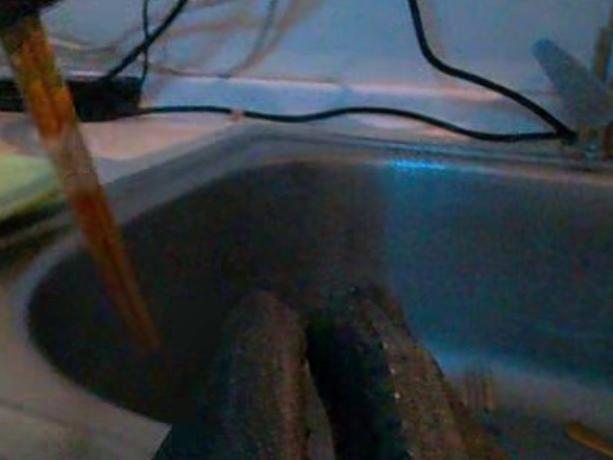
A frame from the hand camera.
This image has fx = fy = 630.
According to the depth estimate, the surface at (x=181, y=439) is 0.067 m from the camera.
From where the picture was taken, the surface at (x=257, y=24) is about 0.553 m away.
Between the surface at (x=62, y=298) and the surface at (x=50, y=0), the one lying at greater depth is the surface at (x=62, y=298).
